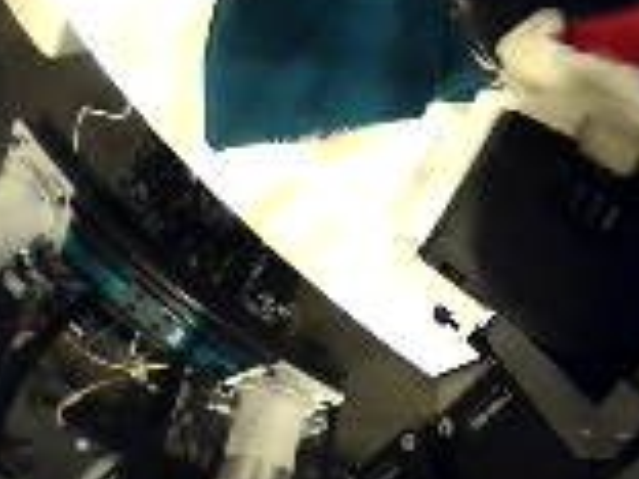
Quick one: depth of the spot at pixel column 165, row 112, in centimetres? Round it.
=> From the lens, the spot at pixel column 165, row 112 is about 32 cm away.
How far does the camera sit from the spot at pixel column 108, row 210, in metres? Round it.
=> The depth of the spot at pixel column 108, row 210 is 0.36 m.
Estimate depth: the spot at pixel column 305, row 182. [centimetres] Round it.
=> The spot at pixel column 305, row 182 is at a depth of 34 cm.
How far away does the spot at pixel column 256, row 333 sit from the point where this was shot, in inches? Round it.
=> The spot at pixel column 256, row 333 appears at a camera distance of 17 in.
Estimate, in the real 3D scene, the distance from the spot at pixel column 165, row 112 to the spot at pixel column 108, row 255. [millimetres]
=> In the real scene, the spot at pixel column 165, row 112 and the spot at pixel column 108, row 255 are separated by 226 mm, point to point.
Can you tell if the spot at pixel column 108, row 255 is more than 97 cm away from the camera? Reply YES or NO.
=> NO
